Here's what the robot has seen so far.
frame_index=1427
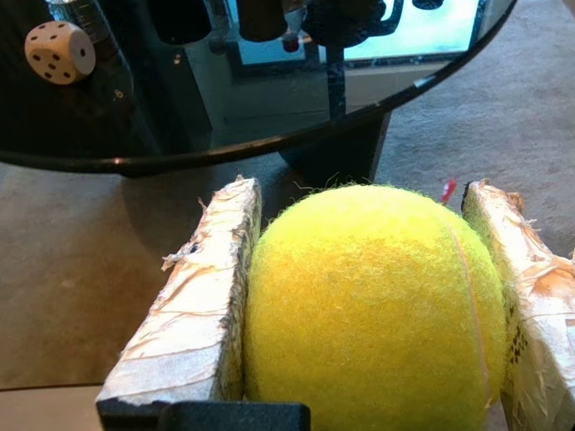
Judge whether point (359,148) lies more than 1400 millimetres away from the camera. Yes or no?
no
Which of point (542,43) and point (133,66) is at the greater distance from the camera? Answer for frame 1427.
point (542,43)
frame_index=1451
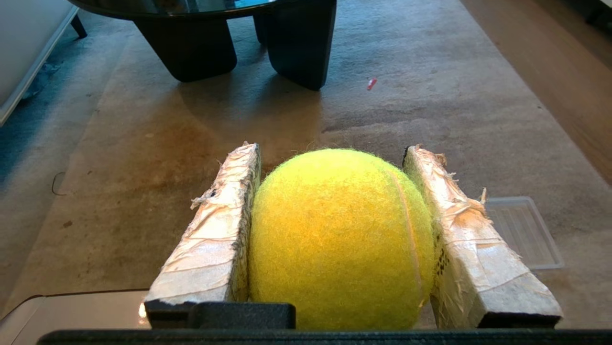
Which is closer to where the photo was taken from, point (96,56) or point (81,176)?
point (81,176)
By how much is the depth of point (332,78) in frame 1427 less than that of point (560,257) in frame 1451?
228 millimetres
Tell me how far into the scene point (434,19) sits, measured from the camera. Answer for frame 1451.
about 1327 millimetres
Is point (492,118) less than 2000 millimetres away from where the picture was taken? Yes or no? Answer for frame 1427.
yes
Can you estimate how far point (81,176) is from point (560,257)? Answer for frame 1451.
about 1330 millimetres
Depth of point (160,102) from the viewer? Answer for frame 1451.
about 1118 millimetres
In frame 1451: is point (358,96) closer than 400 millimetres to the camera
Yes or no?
no
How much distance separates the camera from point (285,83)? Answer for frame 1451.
about 1132 millimetres
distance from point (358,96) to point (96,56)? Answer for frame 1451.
about 1148 millimetres
